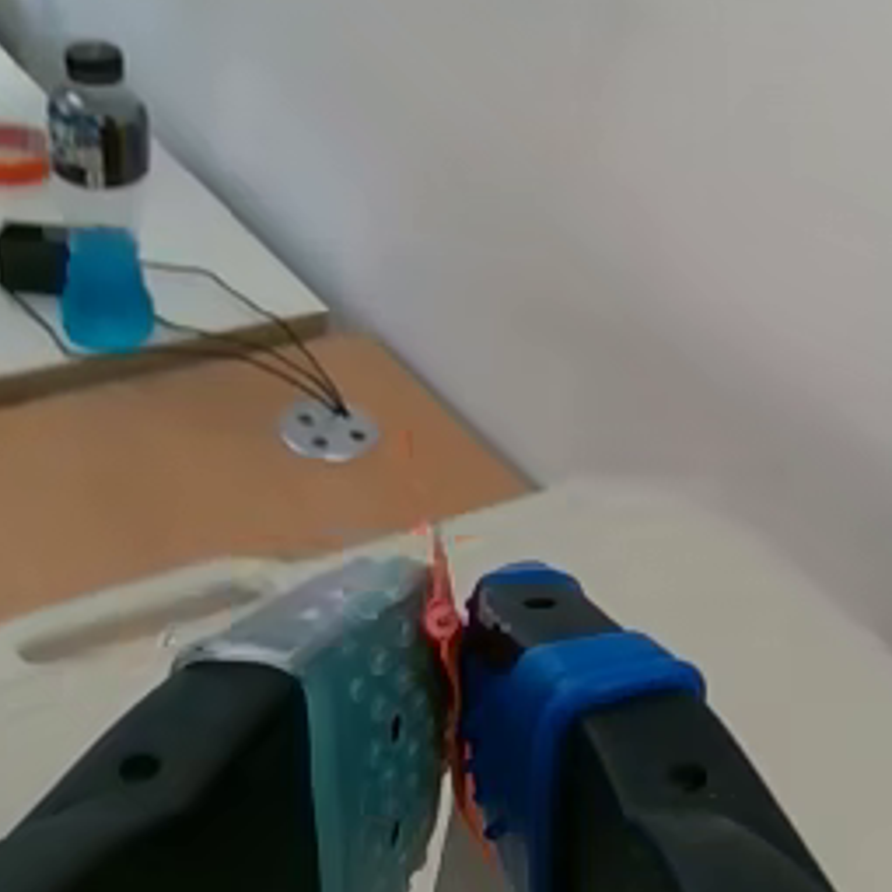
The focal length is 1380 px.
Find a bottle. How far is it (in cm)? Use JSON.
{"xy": [96, 117], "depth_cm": 93.2}
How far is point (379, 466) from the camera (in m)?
1.013
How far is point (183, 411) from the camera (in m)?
1.021
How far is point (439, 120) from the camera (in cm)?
97.8
